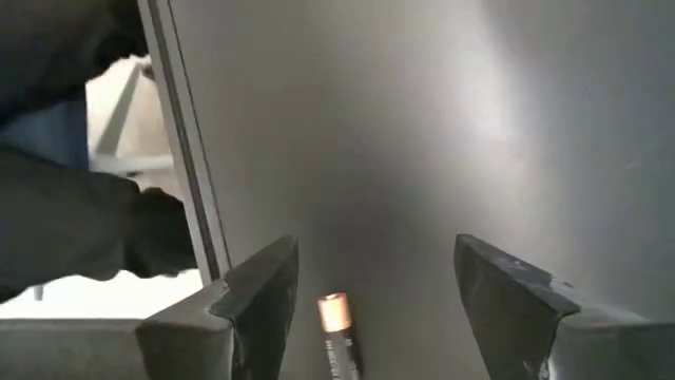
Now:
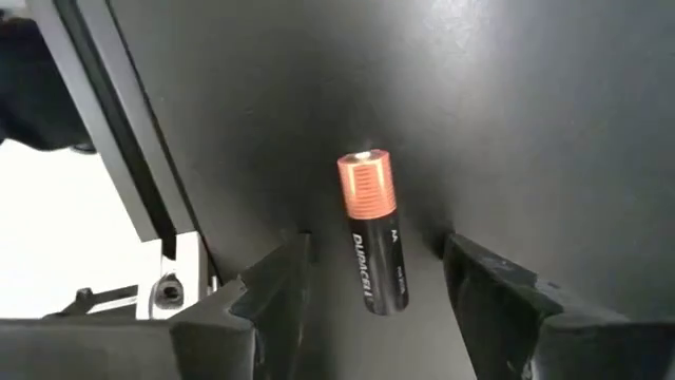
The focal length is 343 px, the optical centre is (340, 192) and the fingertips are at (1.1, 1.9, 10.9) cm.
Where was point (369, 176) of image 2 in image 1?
[335, 307]
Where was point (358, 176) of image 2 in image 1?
[328, 307]
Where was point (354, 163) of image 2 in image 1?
[326, 301]
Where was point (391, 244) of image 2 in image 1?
[349, 347]
